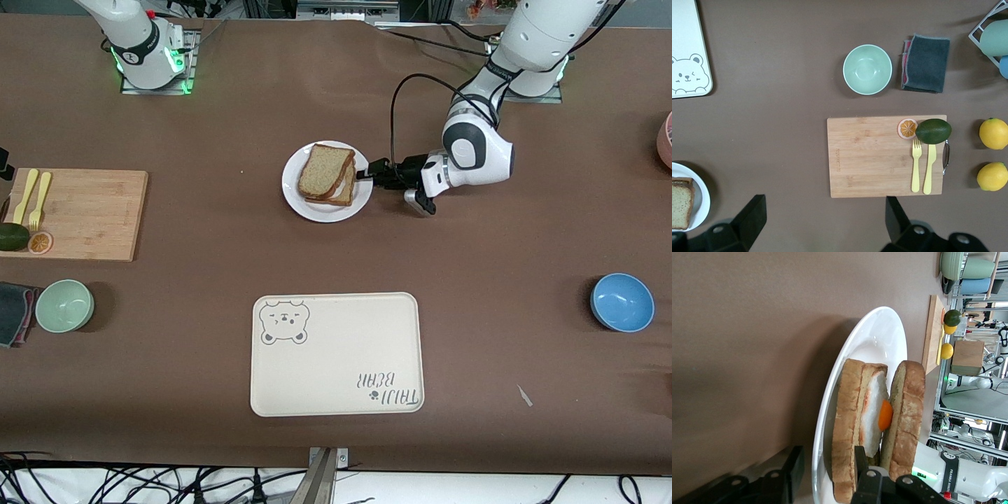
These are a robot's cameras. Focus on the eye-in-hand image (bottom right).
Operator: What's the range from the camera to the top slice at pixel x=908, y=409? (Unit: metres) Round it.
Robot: 0.17
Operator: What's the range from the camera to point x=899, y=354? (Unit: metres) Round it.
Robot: 0.27
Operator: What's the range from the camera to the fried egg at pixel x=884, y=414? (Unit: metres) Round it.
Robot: 0.20
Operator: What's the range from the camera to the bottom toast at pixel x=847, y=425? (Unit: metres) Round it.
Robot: 0.16
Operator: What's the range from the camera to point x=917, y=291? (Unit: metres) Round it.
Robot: 0.43
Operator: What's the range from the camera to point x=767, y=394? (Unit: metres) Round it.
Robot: 0.13
